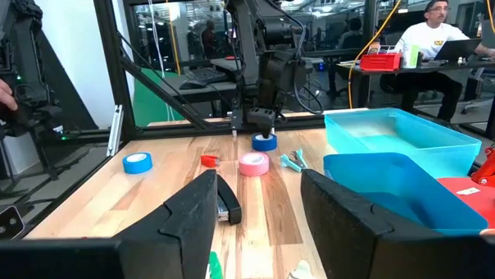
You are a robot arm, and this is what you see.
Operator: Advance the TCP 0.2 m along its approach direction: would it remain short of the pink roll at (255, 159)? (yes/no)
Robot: Yes
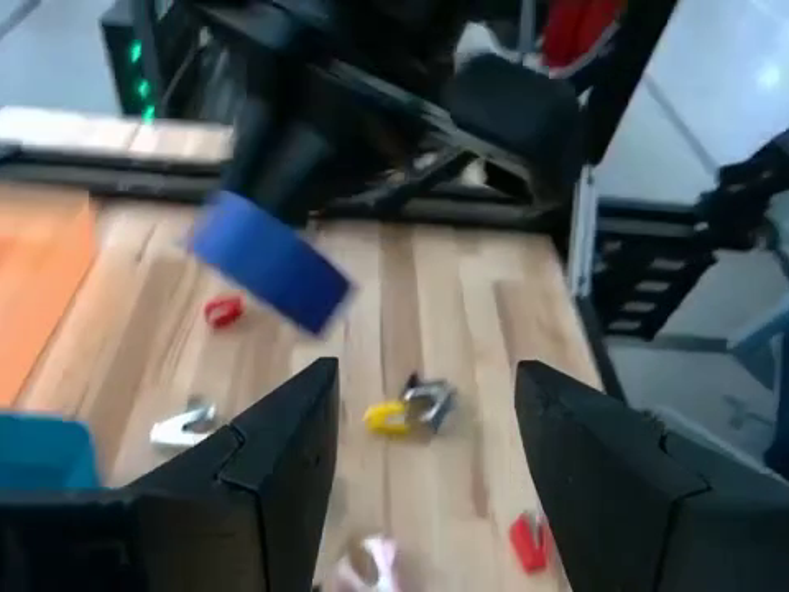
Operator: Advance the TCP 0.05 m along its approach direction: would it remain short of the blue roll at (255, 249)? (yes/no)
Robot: Yes
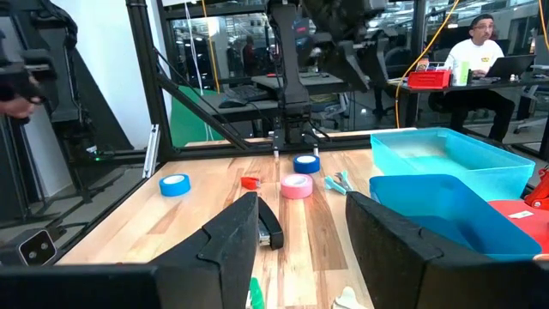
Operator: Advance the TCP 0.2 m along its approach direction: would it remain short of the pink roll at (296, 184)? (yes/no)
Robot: Yes
